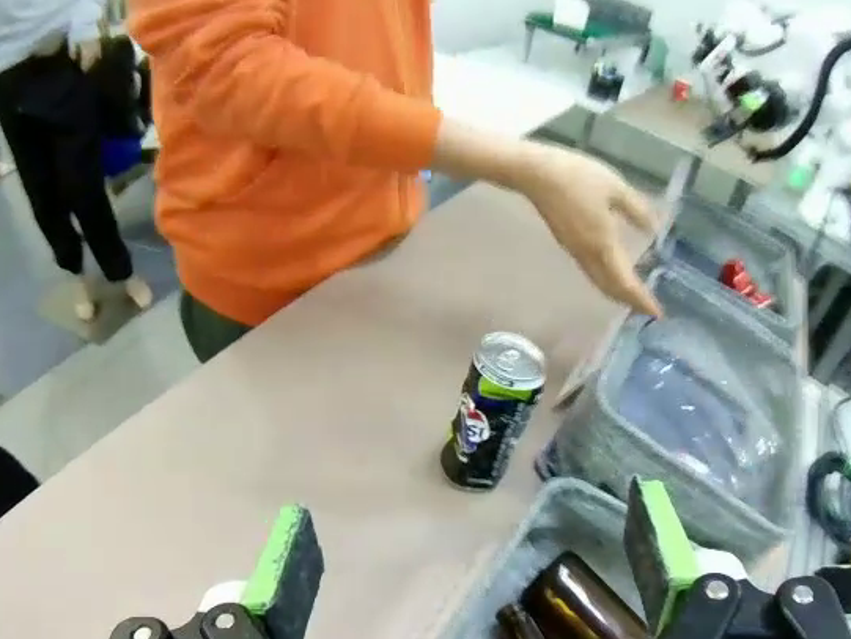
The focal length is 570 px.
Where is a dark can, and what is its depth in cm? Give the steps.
Pixel: (494, 414)
Edge pixels: (459, 400), (526, 423)
Span in the image = sqrt((526 - 459)^2 + (423 - 400)^2) = 71 px
Physical span ≈ 5.5 cm
Distance from the camera = focal length * physical span / span in the image = 570 * 5.5 / 71 = 44.2 cm
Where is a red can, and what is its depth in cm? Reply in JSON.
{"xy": [738, 277], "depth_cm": 70.9}
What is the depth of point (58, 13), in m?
1.097
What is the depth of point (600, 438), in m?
0.424
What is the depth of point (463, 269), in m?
0.713
